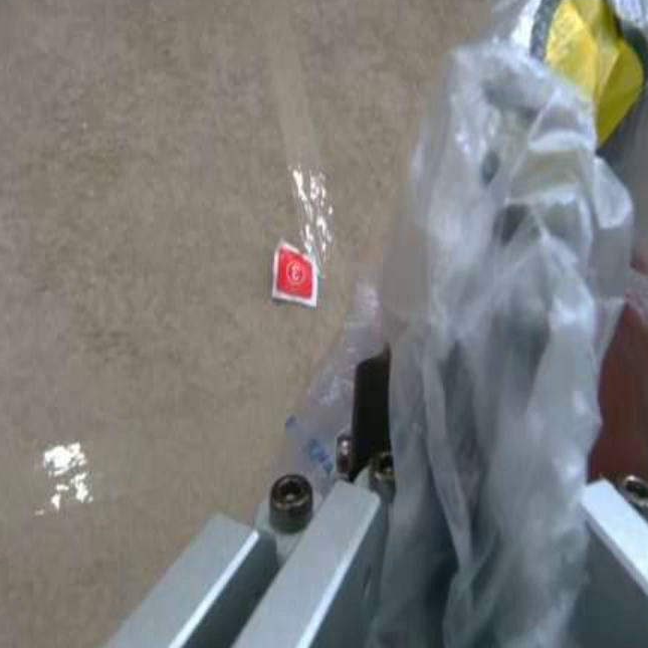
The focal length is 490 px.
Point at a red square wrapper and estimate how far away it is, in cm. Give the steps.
Location: (293, 268)
Edge pixels: (274, 273), (317, 275)
Apparent size = √((317 − 274)² + (275 − 273)²) = 43 px
Real size ≈ 4.5 cm
Distance = focal length × real size ÷ apparent size = 490 × 4.5 ÷ 43 = 51.3 cm
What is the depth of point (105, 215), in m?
0.480
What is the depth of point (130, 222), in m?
0.486
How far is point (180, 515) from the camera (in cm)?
41.3
